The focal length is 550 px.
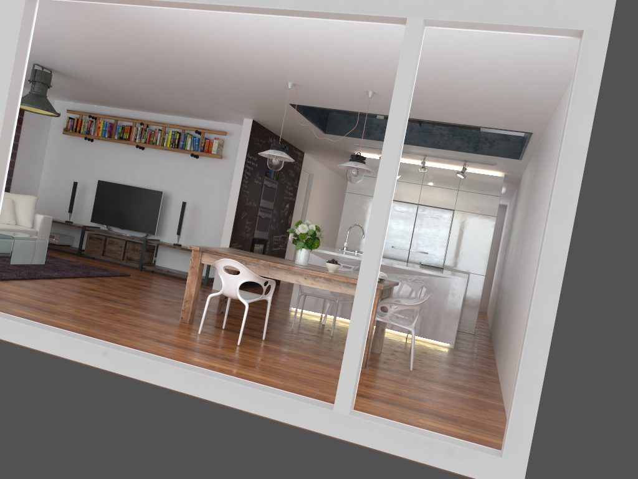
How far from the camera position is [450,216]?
8596mm

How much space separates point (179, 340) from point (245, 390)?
154 cm

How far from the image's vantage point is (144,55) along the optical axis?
5573mm

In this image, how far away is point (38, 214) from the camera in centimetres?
792

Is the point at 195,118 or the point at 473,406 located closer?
the point at 473,406

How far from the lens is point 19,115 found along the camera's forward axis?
8.91 m

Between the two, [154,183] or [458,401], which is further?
[154,183]

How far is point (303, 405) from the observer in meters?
3.05

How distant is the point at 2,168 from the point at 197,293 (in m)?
2.14

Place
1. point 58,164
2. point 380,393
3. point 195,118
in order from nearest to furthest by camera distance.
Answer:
point 380,393 < point 195,118 < point 58,164

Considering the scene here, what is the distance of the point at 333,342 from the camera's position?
223 inches

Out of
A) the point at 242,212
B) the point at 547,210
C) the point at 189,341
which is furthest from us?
the point at 242,212

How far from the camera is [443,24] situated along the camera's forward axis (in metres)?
2.88

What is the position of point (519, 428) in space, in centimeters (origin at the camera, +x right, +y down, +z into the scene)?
(99, 93, 274)

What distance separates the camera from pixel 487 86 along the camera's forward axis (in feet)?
14.8

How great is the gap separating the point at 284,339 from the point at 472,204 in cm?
442

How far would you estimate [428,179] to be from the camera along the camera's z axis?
871 centimetres

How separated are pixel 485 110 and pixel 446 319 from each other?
2.62 m

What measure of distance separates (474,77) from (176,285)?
16.3 feet

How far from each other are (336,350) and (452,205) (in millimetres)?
4115

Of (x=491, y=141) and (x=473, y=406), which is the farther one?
(x=491, y=141)

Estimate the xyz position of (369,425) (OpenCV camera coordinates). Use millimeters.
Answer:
(270, 989, 2939)

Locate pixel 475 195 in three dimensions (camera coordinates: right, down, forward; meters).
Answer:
(2.41, -0.68, 8.50)
